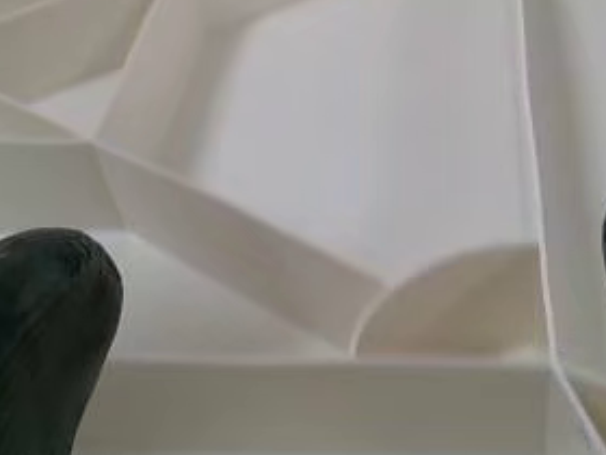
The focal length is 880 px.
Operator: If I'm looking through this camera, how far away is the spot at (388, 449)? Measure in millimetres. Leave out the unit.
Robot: 152
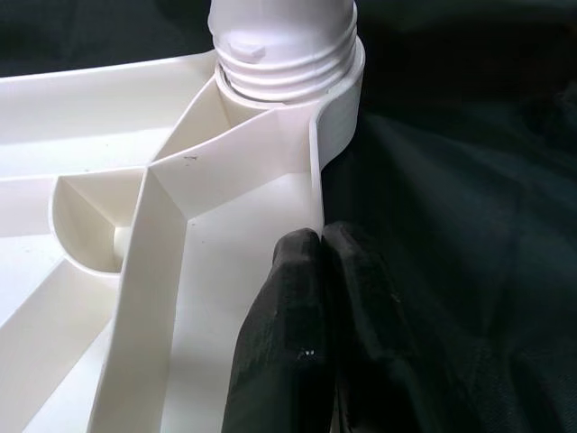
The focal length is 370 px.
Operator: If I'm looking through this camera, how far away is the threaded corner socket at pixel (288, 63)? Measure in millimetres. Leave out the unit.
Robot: 125
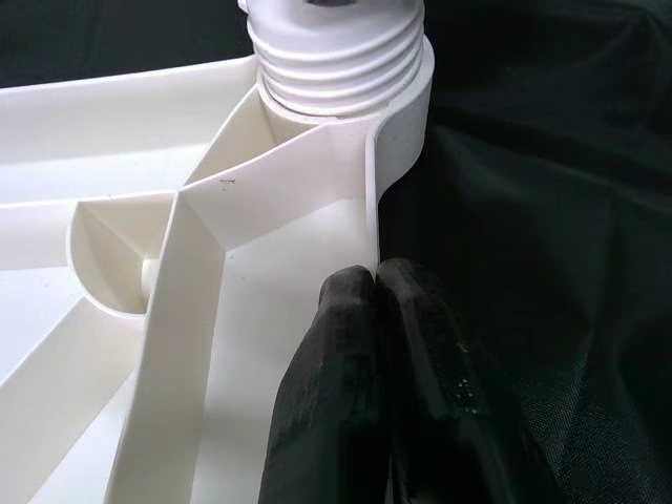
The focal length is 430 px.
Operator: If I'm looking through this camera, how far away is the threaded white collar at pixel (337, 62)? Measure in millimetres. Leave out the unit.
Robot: 117
